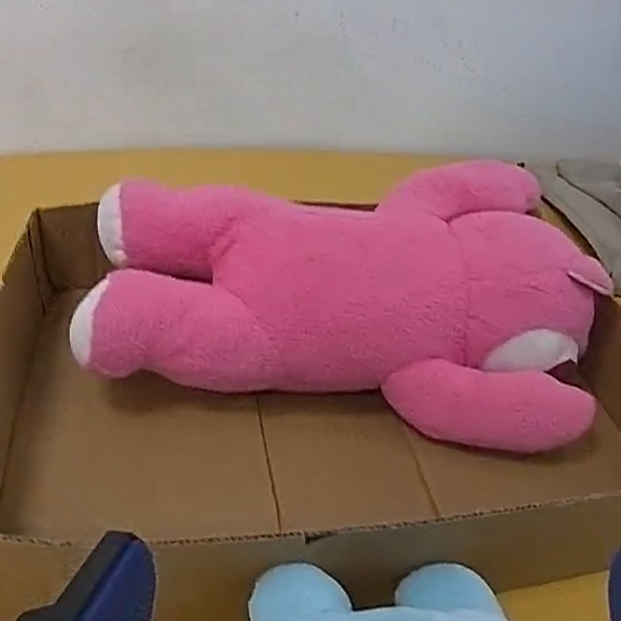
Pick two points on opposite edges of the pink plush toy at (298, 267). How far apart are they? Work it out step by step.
Physical span ~ 34.8 cm
Endpoints: (99, 230), (590, 323)
Apparent span = sqrt((590 - 99)**2 + (323 - 230)**2) = 500 px
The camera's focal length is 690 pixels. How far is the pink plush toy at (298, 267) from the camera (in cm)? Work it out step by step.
Distance from the camera = focal length * physical span / apparent span = 690 * 34.8 / 500 = 48.0 cm
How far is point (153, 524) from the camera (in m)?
0.364
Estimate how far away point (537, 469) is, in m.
0.447
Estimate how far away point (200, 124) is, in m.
0.864
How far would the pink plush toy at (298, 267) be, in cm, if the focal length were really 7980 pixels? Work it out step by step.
Distance from the camera = focal length * physical span / apparent span = 7980 * 34.8 / 500 = 555.4 cm
